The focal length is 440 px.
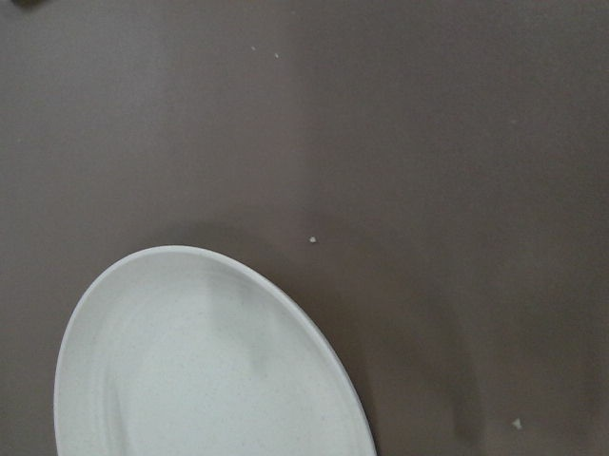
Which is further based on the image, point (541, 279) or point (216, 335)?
point (216, 335)

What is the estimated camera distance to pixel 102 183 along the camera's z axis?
270 millimetres

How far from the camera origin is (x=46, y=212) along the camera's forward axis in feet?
0.985

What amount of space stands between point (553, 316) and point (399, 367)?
0.061 m

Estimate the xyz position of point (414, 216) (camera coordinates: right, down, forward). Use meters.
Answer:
(0.044, -0.004, 0.176)

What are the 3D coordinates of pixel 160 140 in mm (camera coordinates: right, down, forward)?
(-81, -48, 245)

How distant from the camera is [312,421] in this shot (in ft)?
0.639

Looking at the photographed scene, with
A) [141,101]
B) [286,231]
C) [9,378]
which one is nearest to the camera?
[286,231]

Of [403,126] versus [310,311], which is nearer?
[403,126]

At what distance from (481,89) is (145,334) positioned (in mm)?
204

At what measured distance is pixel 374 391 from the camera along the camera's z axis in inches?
7.34

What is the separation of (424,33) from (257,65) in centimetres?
8.0

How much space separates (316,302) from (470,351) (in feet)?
0.221

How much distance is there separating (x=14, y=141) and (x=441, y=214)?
0.306 m

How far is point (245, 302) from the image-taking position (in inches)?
8.19

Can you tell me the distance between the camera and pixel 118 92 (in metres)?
0.261

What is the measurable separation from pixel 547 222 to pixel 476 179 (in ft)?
0.094

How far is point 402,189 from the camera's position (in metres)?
0.178

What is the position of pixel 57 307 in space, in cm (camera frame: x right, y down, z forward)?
(-16.8, 5.5, 29.8)

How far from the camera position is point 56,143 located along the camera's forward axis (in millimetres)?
293

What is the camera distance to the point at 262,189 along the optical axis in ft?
0.696

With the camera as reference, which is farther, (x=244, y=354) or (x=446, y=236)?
(x=244, y=354)

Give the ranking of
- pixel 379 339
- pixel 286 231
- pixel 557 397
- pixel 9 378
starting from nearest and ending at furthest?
pixel 557 397
pixel 379 339
pixel 286 231
pixel 9 378
